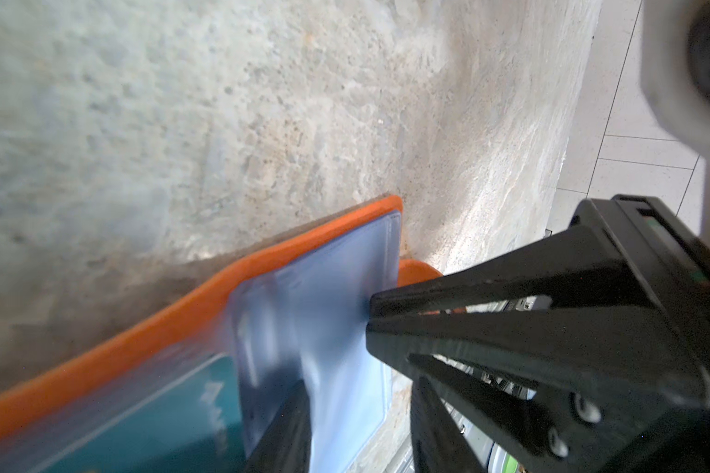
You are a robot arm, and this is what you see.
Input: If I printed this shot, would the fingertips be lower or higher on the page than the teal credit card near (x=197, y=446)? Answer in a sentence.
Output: The fingertips are higher in the shot.
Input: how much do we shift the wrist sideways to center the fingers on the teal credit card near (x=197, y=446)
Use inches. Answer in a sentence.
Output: It comes to 1.3 inches to the left.
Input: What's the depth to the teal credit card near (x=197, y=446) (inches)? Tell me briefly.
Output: Estimated at 2.4 inches.
